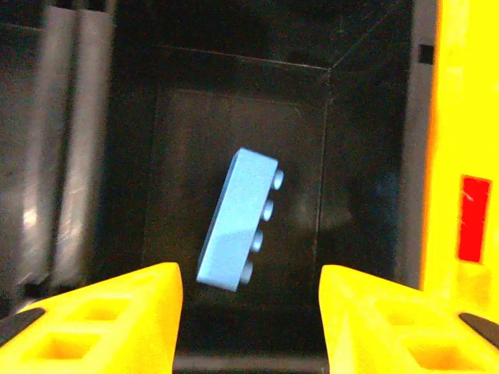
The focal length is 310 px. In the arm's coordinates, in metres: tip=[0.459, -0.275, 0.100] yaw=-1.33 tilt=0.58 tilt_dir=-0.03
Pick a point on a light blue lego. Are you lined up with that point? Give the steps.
Light blue lego: pixel (238, 220)
Spot straight below the gripper: (234, 253)
Error right in the image ≈ 0.002 m
Error up in the image ≈ 0.016 m
Image right, in the arm's axes = (cos(yaw), sin(yaw)) = (cos(-1.33), sin(-1.33)) = (0.238, -0.971)
Image up, in the arm's axes = (-sin(yaw), cos(yaw)) = (0.971, 0.238)
Move = error right × image right + error up × image up = 0.002 × (0.238, -0.971) + 0.016 × (0.971, 0.238) = (0.016, 0.002) m
Target = tip + move = (0.459, -0.275) + (0.016, 0.002) = (0.475, -0.273) m
Length of the move = √(0.016² + 0.002²) = 0.016 m
Lined up (within 0.02 m)? 0.016 < 0.02, so yes
